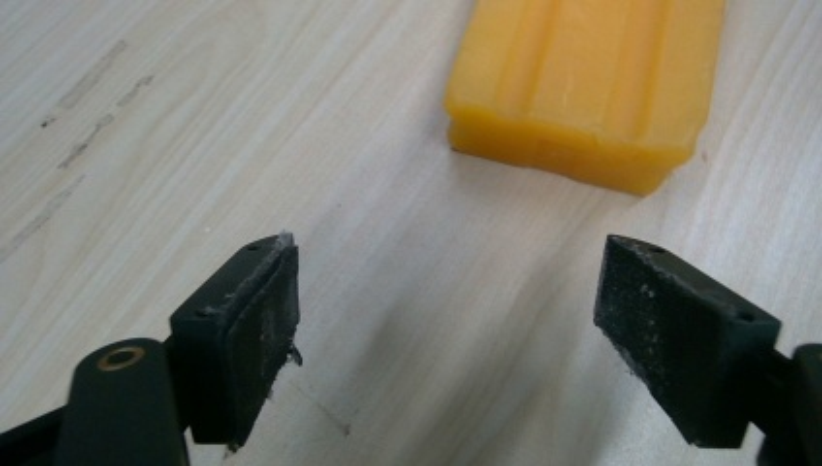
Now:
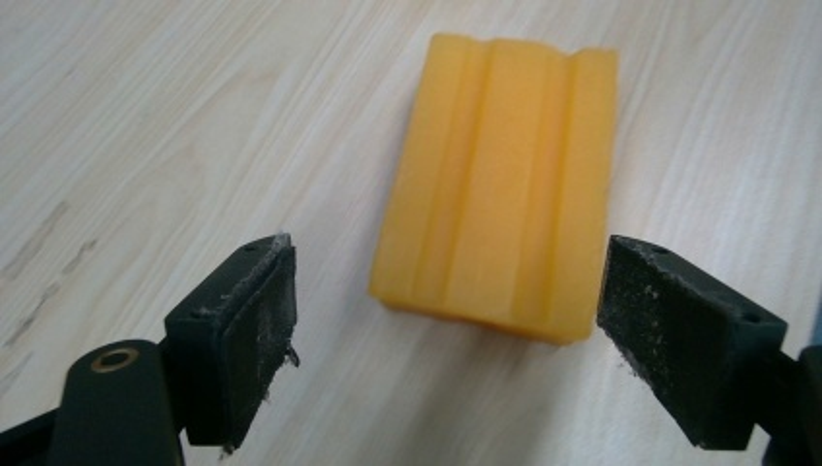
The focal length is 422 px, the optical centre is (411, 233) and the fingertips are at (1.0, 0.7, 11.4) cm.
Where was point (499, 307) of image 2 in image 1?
[591, 118]
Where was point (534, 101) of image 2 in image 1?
out of view
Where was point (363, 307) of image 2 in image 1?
[427, 148]
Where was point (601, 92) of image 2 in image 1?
out of view
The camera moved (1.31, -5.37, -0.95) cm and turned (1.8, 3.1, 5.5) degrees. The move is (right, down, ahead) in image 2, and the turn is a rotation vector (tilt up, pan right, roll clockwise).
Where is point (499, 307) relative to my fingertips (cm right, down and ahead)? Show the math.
In image 1: (591, 118)
Lens distortion: small
With the camera's turn undone = (591, 118) rotated by (-1.8, -3.1, -5.5) degrees = (552, 119)
Shift in y = 119 - 307 = -188 px
Pixels from centre = 119 - 233 = -114 px
Depth = (focal length * move down - pixels from centre * move ahead) / shift = (422 * (-5.37) - (-114) * (-0.95)) / (-188) = (-2266.14 - 108.3) / (-188) = -2374.44 / (-188) = 12.6 cm
Right of the camera = (x - centre x) * depth / focal length = (499 - 411) * 12.6 / 422 = 2.6 cm
Down from the camera = (y - centre y) * depth / focal length = (307 - 233) * 12.6 / 422 = 2.2 cm
From the fingertips = (right, down, depth) - fingertips = (2.6, 2.2, 12.6) - (1.0, 0.7, 11.4) = (1.6, 1.5, 1.2) cm
Would closing now pinch that exact spot? no
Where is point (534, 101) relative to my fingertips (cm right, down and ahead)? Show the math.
In image 1: out of view, so can't triangulate
Estimated depth ≈ 14.9 cm
Right of the camera = (x - centre x) * depth / focal length = (534 - 411) * 14.9 / 422 = 4.3 cm
Down from the camera = (y - centre y) * depth / focal length = (101 - 233) * 14.9 / 422 = -4.7 cm
From the fingertips = (right, down, depth) - fingertips = (4.3, -4.7, 14.9) - (1.0, 0.7, 11.4) = (3.3, -5.4, 3.5) cm
Would closing now pinch that exact spot? no
